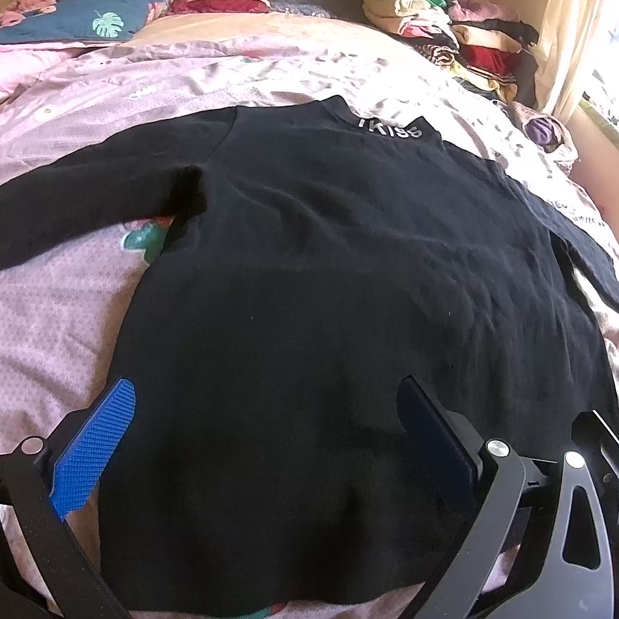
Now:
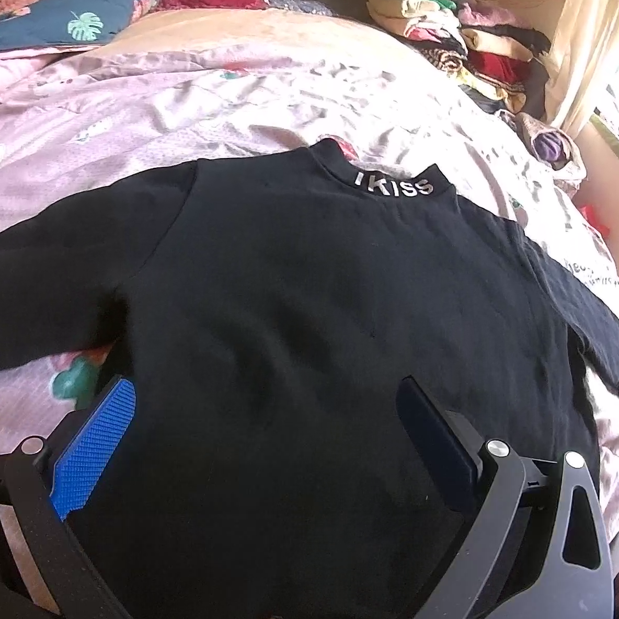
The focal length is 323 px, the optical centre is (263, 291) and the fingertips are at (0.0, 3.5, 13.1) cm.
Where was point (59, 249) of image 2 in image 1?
[126, 158]
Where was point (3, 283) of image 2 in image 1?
[75, 182]
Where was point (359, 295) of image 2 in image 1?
[368, 187]
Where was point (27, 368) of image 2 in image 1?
[99, 233]
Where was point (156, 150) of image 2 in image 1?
[199, 103]
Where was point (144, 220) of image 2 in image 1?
[200, 139]
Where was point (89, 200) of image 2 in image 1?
[150, 128]
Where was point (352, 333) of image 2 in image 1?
[366, 206]
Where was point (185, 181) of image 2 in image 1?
[228, 118]
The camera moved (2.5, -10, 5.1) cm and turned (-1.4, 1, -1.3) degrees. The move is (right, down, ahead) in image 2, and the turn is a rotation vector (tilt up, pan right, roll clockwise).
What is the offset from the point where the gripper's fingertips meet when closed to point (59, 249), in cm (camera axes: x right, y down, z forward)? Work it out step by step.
Match in image 1: (126, 158)
Lens distortion: too large to triangulate
Depth ≈ 20.3 cm
Right of the camera ≈ -15.1 cm
Down from the camera ≈ -3.1 cm
Offset = (right, down, depth) - fingertips = (-15.1, -3.1, 20.3) - (0.0, 3.5, 13.1) = (-15.1, -6.6, 7.2) cm
Between the fingers? no
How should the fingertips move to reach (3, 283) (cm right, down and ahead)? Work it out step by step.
Match in image 1: (75, 182)
Lens distortion: too large to triangulate
Depth ≈ 18.3 cm
Right of the camera ≈ -19.4 cm
Down from the camera ≈ -0.6 cm
Offset = (right, down, depth) - fingertips = (-19.4, -0.6, 18.3) - (0.0, 3.5, 13.1) = (-19.4, -4.1, 5.2) cm
Between the fingers? no
